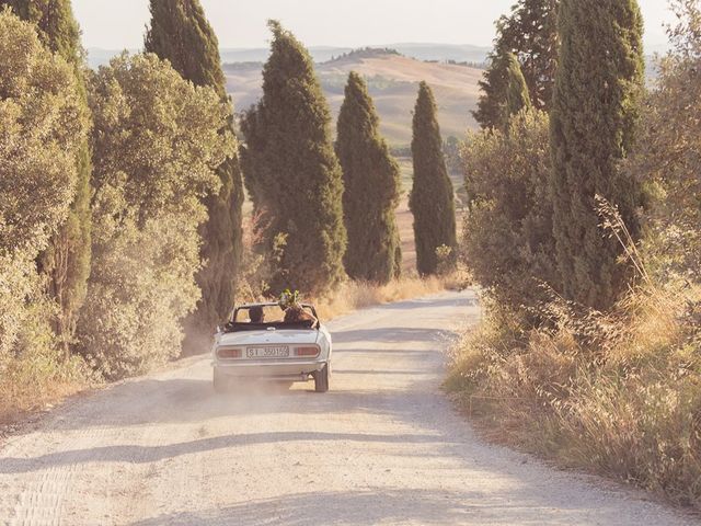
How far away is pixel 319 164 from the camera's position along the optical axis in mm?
32500

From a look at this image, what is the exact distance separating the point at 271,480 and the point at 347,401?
5.53 metres

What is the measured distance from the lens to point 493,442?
36.1ft

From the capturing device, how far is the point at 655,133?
9688 mm

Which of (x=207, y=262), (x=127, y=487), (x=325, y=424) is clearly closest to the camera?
(x=127, y=487)

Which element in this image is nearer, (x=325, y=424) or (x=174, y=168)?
(x=325, y=424)

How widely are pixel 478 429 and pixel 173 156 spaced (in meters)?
10.1

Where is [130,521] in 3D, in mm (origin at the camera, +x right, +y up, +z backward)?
(-1659, -1948, -7539)

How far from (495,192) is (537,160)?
2.64 ft

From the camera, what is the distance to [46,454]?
10.1 metres

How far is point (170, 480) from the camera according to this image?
29.0 feet

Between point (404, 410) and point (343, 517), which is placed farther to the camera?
point (404, 410)

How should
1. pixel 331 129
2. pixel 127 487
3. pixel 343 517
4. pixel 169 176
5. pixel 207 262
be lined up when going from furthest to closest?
pixel 331 129 > pixel 207 262 > pixel 169 176 > pixel 127 487 > pixel 343 517

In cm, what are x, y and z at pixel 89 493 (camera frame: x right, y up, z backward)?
(-220, -195, -842)

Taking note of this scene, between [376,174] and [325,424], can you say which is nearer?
[325,424]

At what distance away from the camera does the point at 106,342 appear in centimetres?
1794

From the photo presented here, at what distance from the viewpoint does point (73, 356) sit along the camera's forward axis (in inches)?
666

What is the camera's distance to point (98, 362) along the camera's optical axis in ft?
59.3

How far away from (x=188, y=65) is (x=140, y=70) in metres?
5.10

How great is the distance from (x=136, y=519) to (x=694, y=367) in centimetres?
566

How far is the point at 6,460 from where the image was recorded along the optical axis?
976 cm

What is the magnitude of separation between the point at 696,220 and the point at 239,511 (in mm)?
4992

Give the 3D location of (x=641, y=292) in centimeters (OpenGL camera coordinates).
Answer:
(382, -38, -1310)
